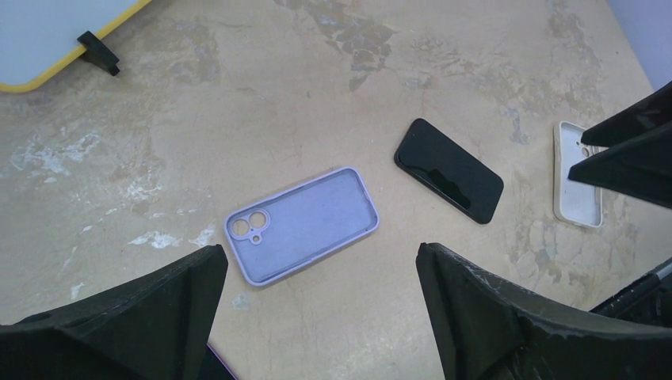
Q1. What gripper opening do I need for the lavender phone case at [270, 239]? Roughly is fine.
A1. 8 cm.

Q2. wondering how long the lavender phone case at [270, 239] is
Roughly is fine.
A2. 15 cm.

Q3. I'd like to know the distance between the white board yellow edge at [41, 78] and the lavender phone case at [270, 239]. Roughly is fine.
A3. 24 cm.

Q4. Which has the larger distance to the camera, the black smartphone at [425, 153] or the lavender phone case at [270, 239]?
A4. The black smartphone.

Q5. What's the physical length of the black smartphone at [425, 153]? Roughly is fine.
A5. 15 cm.

